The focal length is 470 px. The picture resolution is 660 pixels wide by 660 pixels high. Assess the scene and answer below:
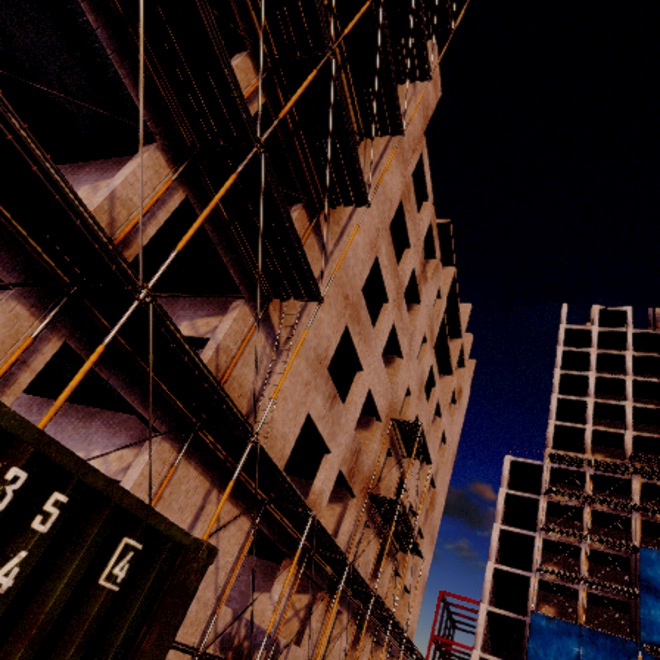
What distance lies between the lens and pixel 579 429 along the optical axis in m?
56.2

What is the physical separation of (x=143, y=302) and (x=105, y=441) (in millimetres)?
5291

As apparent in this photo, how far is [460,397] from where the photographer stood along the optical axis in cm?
4166

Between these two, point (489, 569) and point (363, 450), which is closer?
point (363, 450)

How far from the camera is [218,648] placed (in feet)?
38.0

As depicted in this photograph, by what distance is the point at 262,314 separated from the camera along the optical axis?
12243 millimetres

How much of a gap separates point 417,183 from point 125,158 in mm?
19386

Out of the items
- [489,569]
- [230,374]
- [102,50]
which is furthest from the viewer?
[489,569]

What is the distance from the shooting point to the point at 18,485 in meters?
1.81

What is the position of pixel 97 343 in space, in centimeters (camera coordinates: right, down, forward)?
(-402, 28, 814)

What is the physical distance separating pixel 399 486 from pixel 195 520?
2049cm

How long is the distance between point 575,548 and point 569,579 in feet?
12.6

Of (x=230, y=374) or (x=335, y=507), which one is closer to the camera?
(x=230, y=374)

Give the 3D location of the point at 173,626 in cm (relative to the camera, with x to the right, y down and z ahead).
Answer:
(-90, 170, 253)

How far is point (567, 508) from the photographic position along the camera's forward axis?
46.9m

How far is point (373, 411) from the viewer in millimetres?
21998

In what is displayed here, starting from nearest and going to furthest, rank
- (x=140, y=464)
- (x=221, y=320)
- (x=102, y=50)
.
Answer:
(x=102, y=50) → (x=140, y=464) → (x=221, y=320)

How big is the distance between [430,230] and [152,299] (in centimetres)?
2352

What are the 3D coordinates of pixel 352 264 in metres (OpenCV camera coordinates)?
(0.83, -2.34, 17.94)

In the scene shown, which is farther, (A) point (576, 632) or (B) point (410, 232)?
(A) point (576, 632)

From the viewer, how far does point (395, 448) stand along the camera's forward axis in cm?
2479

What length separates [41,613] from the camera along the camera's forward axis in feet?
6.17

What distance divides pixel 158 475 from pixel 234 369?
322 cm
